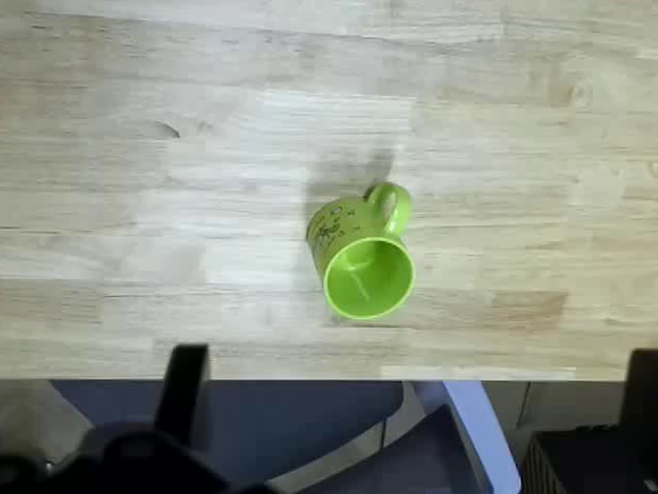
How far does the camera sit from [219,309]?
0.801 m

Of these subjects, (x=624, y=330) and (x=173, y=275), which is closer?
(x=173, y=275)

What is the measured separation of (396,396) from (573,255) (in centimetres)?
43.6

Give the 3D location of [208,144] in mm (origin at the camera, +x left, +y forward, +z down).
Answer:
(112, 719, -95)

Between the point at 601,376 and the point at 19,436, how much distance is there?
126.4 centimetres

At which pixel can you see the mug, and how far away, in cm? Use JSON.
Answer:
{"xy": [371, 278], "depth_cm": 77.1}

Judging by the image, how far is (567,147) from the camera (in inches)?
31.16

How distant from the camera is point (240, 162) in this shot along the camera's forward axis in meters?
0.734

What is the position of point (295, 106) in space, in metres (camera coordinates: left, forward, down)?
(0.032, 0.720, -0.129)

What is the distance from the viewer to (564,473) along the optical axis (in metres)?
1.785

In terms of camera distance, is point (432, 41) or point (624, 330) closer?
point (432, 41)

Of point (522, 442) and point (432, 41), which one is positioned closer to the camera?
point (432, 41)

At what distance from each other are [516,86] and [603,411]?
134.5 centimetres

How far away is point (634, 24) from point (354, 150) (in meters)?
0.281

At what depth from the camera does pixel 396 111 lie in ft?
2.425

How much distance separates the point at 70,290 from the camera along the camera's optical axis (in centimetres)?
76.0

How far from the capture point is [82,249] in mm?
743

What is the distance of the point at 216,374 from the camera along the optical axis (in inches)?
33.02
